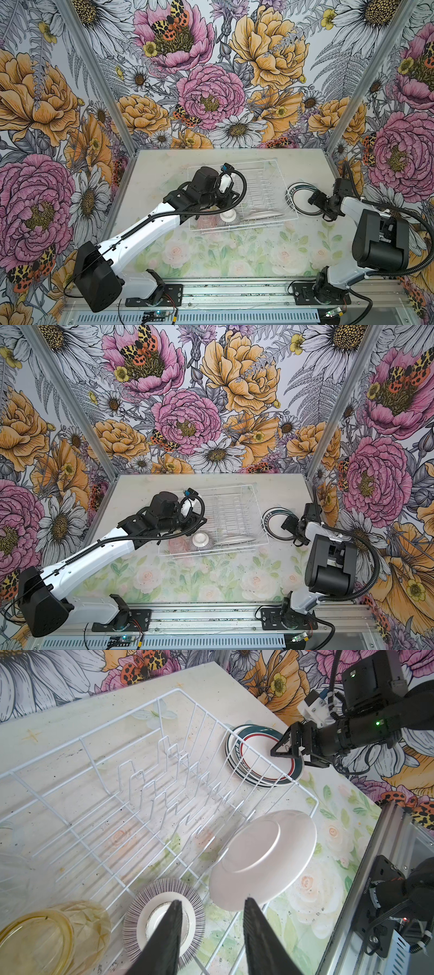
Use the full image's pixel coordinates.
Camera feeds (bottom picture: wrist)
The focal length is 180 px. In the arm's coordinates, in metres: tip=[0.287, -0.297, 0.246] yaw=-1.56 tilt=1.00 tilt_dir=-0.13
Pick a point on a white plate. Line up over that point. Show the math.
White plate: at (262, 860)
Going straight down, the gripper lands at: (180, 916)
Offset right in the image ≈ 0.088 m
Offset up in the image ≈ 0.055 m
Image right, in the arm's axes = (cos(yaw), sin(yaw)) = (cos(-1.56), sin(-1.56)) = (0.011, -1.000)
Image up, in the arm's axes = (-sin(yaw), cos(yaw)) = (1.000, 0.011)
Move = offset right × image right + offset up × image up = 0.088 × (0.011, -1.000) + 0.055 × (1.000, 0.011) = (0.056, -0.087) m
New position = tip + move = (0.287, -0.297) + (0.056, -0.087) = (0.343, -0.384) m
Distance to move = √(0.056² + (-0.087)²) = 0.103 m
Lined up to begin with (within 0.02 m)? 0.103 ≥ 0.02, so no
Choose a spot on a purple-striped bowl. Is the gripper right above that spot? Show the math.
Purple-striped bowl: at (136, 917)
Going straight down, the gripper lands at: (180, 916)
Offset right in the image ≈ -0.058 m
Offset up in the image ≈ -0.001 m
Image right, in the arm's axes = (cos(yaw), sin(yaw)) = (cos(-1.56), sin(-1.56)) = (0.011, -1.000)
Image up, in the arm's axes = (-sin(yaw), cos(yaw)) = (1.000, 0.011)
Move = offset right × image right + offset up × image up = -0.058 × (0.011, -1.000) + (-0.001) × (1.000, 0.011) = (-0.002, 0.058) m
New position = tip + move = (0.287, -0.297) + (-0.002, 0.058) = (0.285, -0.239) m
Distance to move = √((-0.002)² + 0.058²) = 0.058 m
Lined up (within 0.02 m)? 0.058 ≥ 0.02, so no
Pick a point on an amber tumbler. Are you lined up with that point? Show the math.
Amber tumbler: at (44, 937)
Going straight down, the gripper lands at: (180, 916)
Offset right in the image ≈ -0.125 m
Offset up in the image ≈ -0.016 m
Image right, in the arm's axes = (cos(yaw), sin(yaw)) = (cos(-1.56), sin(-1.56)) = (0.011, -1.000)
Image up, in the arm's axes = (-sin(yaw), cos(yaw)) = (1.000, 0.011)
Move = offset right × image right + offset up × image up = -0.125 × (0.011, -1.000) + (-0.016) × (1.000, 0.011) = (-0.017, 0.125) m
New position = tip + move = (0.287, -0.297) + (-0.017, 0.125) = (0.270, -0.172) m
Distance to move = √((-0.017)² + 0.125²) = 0.126 m
Lined up (within 0.02 m)? 0.126 ≥ 0.02, so no
